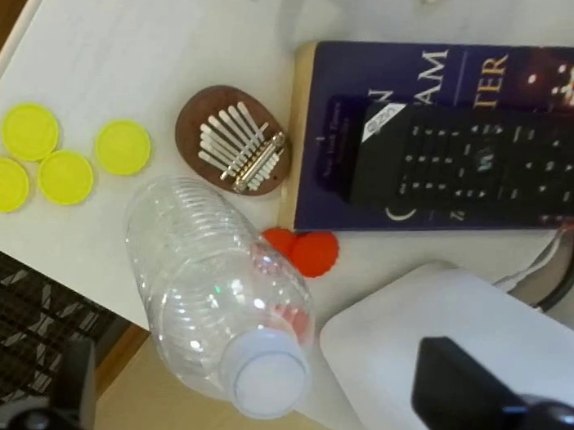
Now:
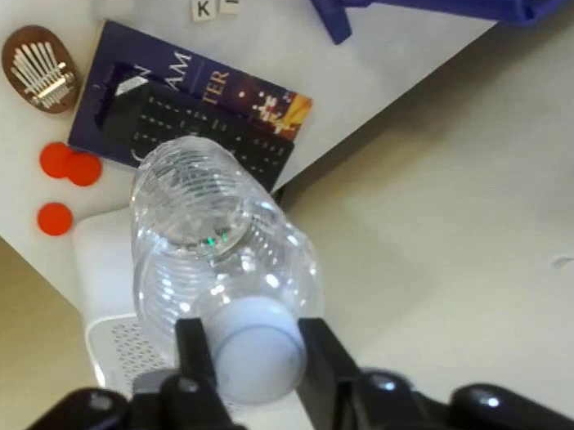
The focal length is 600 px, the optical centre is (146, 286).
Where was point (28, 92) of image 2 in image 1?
[225, 178]
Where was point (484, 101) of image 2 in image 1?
out of view
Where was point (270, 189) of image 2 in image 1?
out of view
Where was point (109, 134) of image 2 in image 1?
[355, 198]
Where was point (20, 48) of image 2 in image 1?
[205, 123]
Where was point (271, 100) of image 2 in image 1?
out of view
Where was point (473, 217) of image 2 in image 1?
out of view
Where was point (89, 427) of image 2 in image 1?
on the gripper
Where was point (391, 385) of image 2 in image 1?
on the gripper
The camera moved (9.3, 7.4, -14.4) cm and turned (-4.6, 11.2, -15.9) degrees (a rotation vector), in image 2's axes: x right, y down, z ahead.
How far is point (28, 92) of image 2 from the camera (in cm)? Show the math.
Same point in image 1: (225, 178)
Lens distortion: small
With the camera's turn undone = (225, 178) rotated by (4.6, -11.2, 15.9) degrees = (142, 139)
Parallax in x = 142 - 28 = 114 px
Pixels from centre = 142 - 146 = -4 px
Depth = (focal length * move right - pixels from centre * move ahead) / parallax = (600 * 9.3 - (-4) * (-14.4)) / 114 = (5580 - 57.6) / 114 = 5522.4 / 114 = 48.4 cm
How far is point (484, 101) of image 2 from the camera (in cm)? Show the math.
Same point in image 1: out of view, so can't triangulate
Depth: about 58.0 cm
